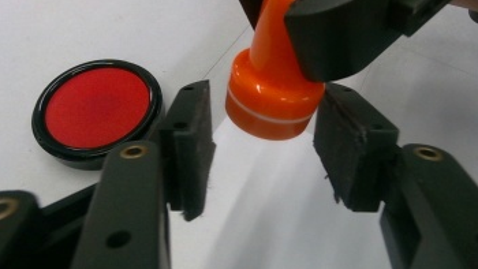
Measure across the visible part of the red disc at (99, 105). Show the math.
Real size ≈ 5.6 cm
Opposite edges: (49, 131), (145, 83)
Size in the image = √((145 - 49)² + (131 - 83)²) = 107 px
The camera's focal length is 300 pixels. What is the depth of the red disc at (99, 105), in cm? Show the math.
Depth = focal length × real size / size in the image = 300 × 5.6 / 107 = 15.7 cm
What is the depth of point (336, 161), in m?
0.082
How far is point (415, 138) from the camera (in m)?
0.175
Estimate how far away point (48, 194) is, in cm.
14.9
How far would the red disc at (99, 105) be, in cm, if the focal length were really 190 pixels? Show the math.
Depth = focal length × real size / size in the image = 190 × 5.6 / 107 = 9.9 cm
